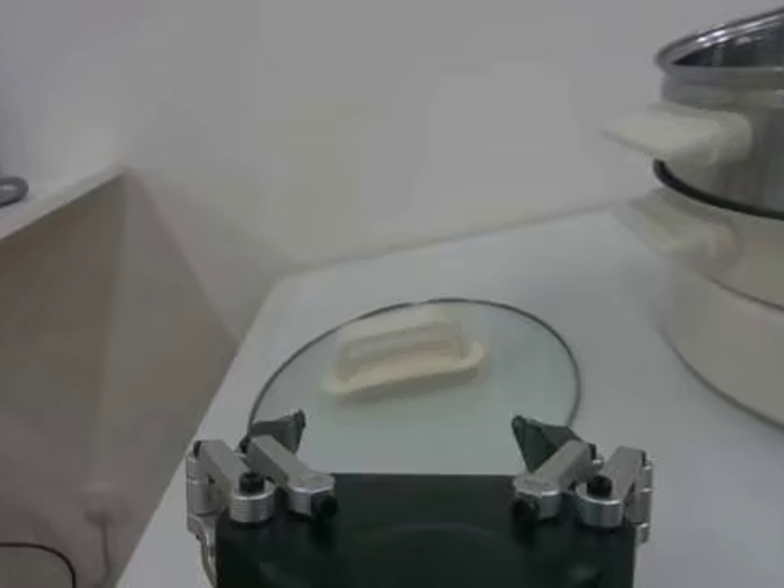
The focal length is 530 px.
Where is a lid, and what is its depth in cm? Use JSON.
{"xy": [422, 425], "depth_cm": 39.5}
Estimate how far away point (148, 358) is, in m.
0.82
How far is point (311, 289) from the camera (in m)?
0.66
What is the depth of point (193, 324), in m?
0.79
